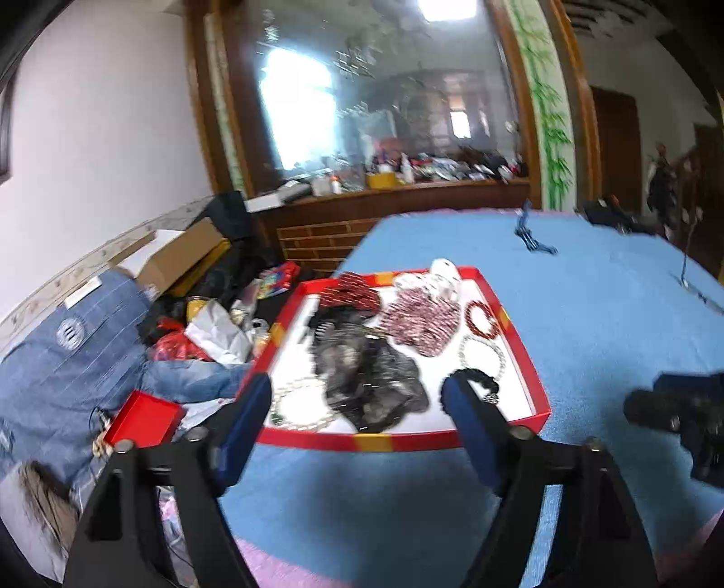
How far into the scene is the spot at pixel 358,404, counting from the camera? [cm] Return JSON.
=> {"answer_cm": 21.1}
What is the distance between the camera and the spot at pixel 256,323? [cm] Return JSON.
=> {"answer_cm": 100.1}
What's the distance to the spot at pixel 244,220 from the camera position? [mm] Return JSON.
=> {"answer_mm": 1254}
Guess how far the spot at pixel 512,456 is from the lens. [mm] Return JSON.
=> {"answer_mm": 62}
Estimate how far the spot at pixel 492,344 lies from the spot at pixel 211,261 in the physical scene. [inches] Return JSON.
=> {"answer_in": 40.9}
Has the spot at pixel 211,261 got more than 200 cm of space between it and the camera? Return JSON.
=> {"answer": false}
